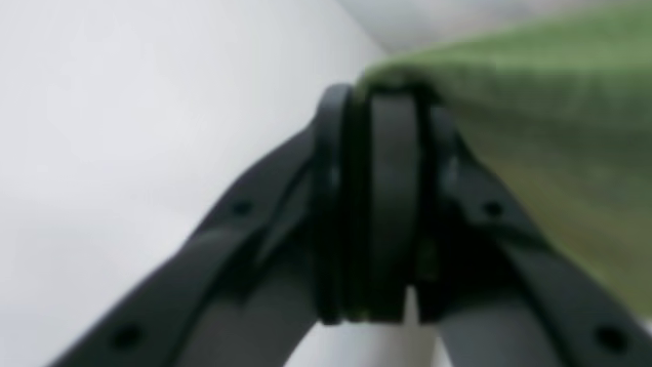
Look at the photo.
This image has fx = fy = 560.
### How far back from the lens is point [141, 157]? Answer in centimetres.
49.7 cm

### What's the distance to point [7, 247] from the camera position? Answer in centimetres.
43.8 cm

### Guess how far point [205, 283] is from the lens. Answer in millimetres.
72 mm

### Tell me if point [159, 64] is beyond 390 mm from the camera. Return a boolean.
true

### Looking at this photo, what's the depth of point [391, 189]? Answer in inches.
3.6 in

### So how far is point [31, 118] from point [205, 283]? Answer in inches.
17.3 in

